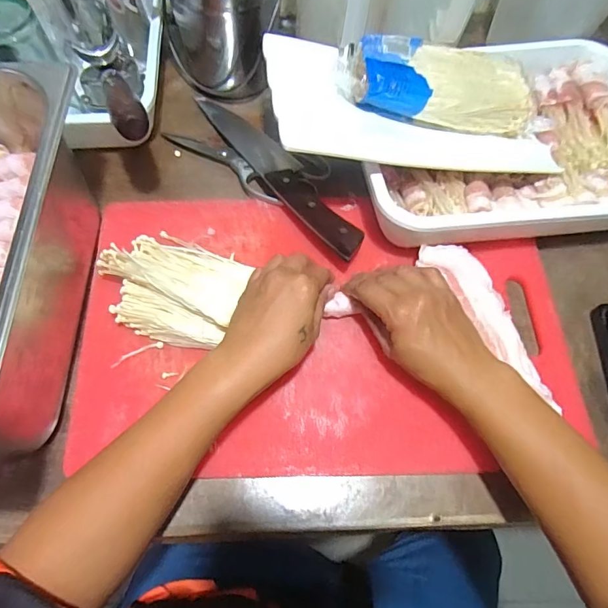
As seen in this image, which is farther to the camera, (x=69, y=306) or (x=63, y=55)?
(x=63, y=55)

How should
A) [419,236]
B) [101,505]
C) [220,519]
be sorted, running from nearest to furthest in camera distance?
1. [101,505]
2. [220,519]
3. [419,236]

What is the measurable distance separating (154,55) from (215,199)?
168 millimetres

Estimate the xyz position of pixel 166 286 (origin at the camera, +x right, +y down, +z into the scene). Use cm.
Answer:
(-12.0, -1.4, 36.7)

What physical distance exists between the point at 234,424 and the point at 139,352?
0.11 m

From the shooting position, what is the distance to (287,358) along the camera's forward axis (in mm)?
314

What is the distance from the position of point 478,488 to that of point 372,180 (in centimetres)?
27.6

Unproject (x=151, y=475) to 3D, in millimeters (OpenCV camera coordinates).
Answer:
(-101, 113, 272)

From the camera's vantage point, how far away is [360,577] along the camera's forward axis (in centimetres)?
47.0

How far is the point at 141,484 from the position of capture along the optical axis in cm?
26.8

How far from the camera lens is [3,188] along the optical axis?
1.137 feet

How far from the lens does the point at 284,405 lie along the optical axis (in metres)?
0.37

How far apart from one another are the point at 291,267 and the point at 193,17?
0.31 m

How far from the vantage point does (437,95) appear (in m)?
0.41

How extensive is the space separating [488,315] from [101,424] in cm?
35.3

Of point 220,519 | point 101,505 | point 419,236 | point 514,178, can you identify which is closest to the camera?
point 101,505

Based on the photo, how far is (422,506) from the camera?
0.35 meters

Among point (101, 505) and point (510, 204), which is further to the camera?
point (510, 204)

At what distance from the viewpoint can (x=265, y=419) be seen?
362 mm

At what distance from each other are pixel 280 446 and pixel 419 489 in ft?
0.39

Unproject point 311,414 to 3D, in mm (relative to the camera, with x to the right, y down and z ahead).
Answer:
(5, 95, 366)

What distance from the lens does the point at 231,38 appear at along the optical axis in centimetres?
47.8

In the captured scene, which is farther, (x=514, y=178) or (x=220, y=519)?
(x=514, y=178)
